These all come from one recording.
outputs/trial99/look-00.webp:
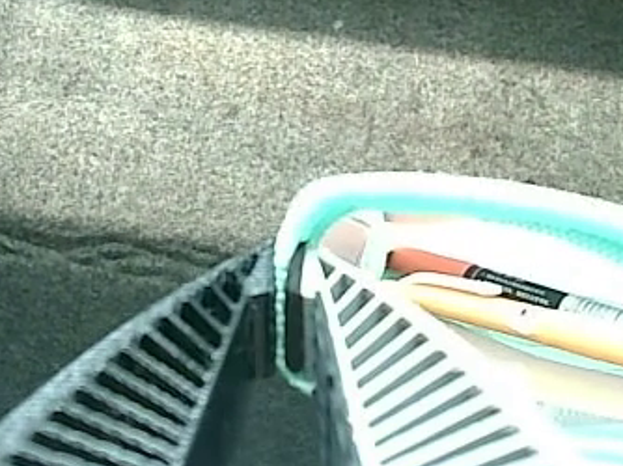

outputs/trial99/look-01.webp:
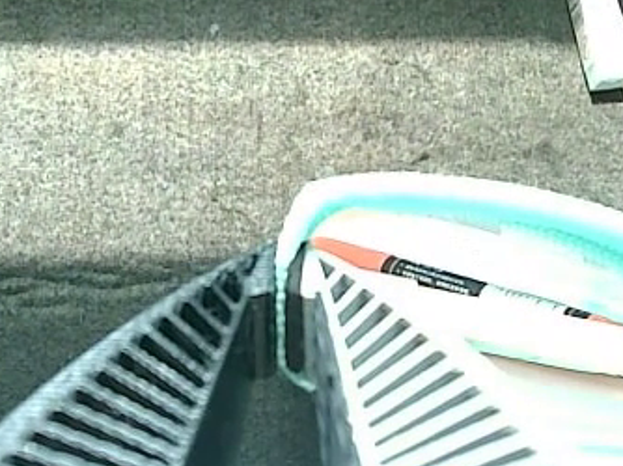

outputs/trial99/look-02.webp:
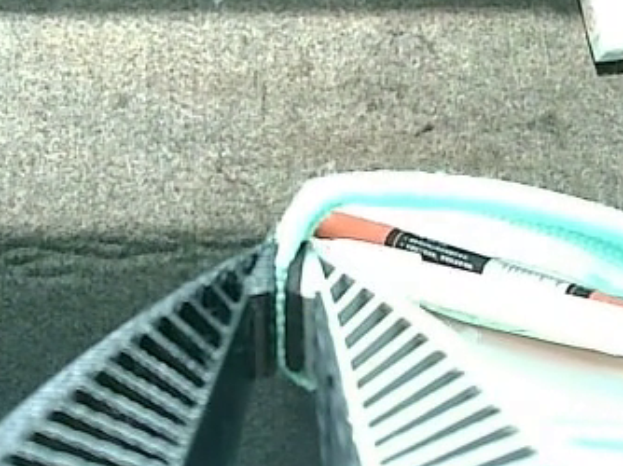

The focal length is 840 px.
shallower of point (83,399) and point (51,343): point (83,399)
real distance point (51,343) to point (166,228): 0.057 m
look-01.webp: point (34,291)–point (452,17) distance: 0.194 m
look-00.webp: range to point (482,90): 0.329 m
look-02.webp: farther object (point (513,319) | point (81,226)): point (81,226)
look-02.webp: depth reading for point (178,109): 0.326 m
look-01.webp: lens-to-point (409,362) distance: 0.109 m
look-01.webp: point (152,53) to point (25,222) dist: 0.081 m
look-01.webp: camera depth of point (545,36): 0.334 m
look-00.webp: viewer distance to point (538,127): 0.326 m
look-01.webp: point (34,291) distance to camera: 0.321 m
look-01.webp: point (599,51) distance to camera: 0.327 m
